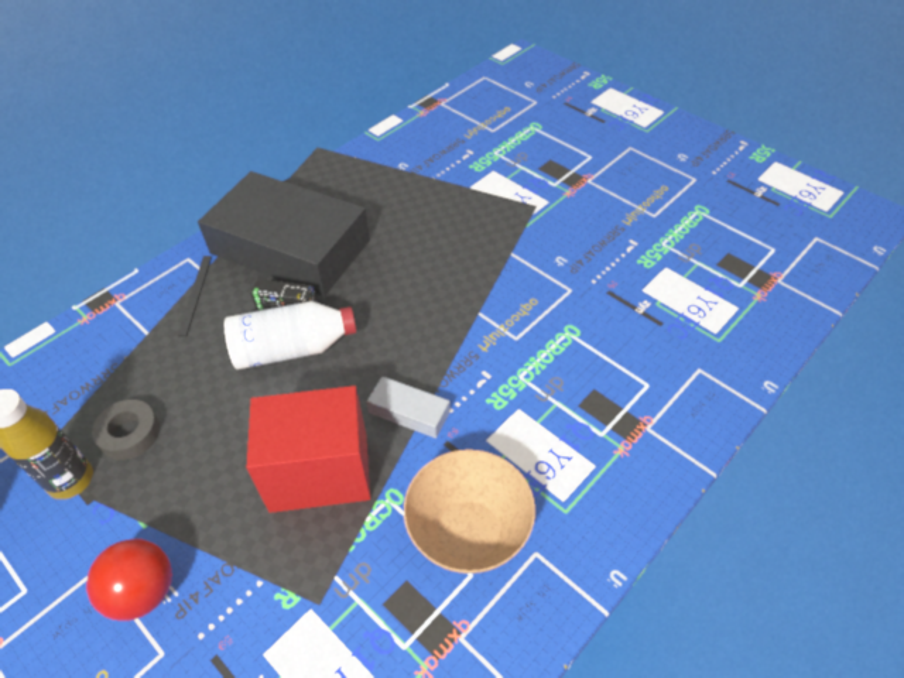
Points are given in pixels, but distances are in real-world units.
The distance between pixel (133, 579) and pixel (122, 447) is 16.9 centimetres.
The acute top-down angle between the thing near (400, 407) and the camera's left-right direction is 24 deg.
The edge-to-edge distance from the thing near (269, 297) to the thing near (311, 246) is 1.7 centimetres.
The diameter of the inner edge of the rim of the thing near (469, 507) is 11.2 centimetres.
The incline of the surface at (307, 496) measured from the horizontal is 90 deg.
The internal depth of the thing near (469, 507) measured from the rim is 4.8 centimetres.
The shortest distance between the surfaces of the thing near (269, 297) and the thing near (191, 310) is 7.5 centimetres.
